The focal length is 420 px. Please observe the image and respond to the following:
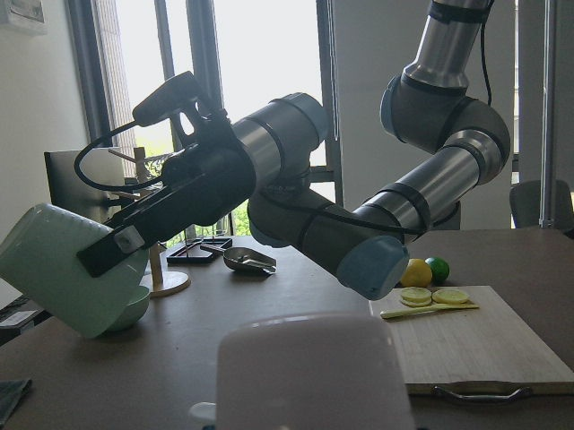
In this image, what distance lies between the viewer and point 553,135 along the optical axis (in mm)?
1225

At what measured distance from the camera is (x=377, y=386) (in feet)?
0.384

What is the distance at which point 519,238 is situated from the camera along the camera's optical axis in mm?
1159

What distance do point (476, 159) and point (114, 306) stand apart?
474 millimetres

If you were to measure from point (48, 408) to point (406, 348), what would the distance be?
508mm

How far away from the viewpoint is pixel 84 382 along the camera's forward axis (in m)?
0.625

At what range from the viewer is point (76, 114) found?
111.21 inches

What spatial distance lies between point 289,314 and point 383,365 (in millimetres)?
692

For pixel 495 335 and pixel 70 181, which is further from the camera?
pixel 70 181

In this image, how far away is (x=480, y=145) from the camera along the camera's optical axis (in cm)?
56.0

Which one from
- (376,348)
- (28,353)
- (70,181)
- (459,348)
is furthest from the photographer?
(70,181)

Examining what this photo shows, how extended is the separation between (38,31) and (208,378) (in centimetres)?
262.2

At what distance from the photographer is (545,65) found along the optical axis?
3.937 ft

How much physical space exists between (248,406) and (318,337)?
0.027 m

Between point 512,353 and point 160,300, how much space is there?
2.273 ft

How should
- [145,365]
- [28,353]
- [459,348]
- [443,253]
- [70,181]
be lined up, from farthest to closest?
1. [443,253]
2. [70,181]
3. [28,353]
4. [145,365]
5. [459,348]

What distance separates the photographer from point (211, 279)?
103.8 centimetres

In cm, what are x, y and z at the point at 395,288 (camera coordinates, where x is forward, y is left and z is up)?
(88.0, -22.9, -14.9)

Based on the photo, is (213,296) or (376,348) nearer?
(376,348)

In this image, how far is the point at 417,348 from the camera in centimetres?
61.5

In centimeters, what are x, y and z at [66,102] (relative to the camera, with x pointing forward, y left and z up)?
(272.7, 144.4, 75.4)

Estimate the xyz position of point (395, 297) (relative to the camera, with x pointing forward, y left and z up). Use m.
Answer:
(0.793, -0.205, -0.153)

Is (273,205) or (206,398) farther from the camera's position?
(206,398)
